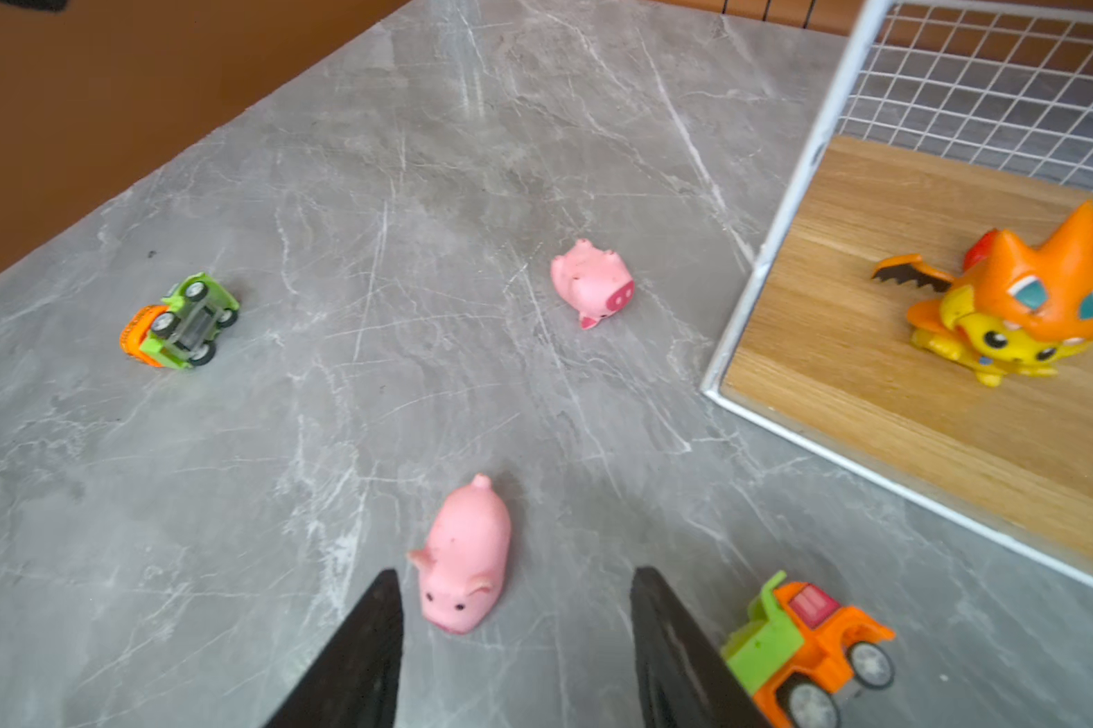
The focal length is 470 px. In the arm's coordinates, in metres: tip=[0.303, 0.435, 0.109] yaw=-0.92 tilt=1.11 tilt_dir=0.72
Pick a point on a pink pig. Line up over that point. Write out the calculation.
Pink pig: pixel (466, 561)
Going straight down, the gripper lands at: (546, 637)
Gap right in the image ≈ -0.026 m
Gap up in the image ≈ 0.020 m
Image right, in the arm's axes = (cos(yaw), sin(yaw)) = (cos(-0.92), sin(-0.92)) = (0.606, -0.796)
Image up, in the arm's axes = (-sin(yaw), cos(yaw)) = (0.796, 0.606)
Move = gap right × image right + gap up × image up = -0.026 × (0.606, -0.796) + 0.020 × (0.796, 0.606) = (0.000, 0.033) m
New position = tip + move = (0.303, 0.435) + (0.000, 0.033) = (0.303, 0.468) m
Length of the move = √(0.000² + 0.033²) = 0.033 m
Lined up before moving (within 0.02 m)? 0.033 ≥ 0.02, so no
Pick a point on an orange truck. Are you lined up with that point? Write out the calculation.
Orange truck: pixel (810, 649)
Going straight down, the gripper lands at: (546, 637)
Gap right in the image ≈ 0.079 m
Gap up in the image ≈ -0.006 m
Image right, in the arm's axes = (cos(yaw), sin(yaw)) = (cos(-0.92), sin(-0.92)) = (0.606, -0.796)
Image up, in the arm's axes = (-sin(yaw), cos(yaw)) = (0.796, 0.606)
Move = gap right × image right + gap up × image up = 0.079 × (0.606, -0.796) + (-0.006) × (0.796, 0.606) = (0.043, -0.067) m
New position = tip + move = (0.303, 0.435) + (0.043, -0.067) = (0.346, 0.368) m
Length of the move = √(0.043² + (-0.067)²) = 0.080 m
Lined up (within 0.02 m)? 0.080 ≥ 0.02, so no
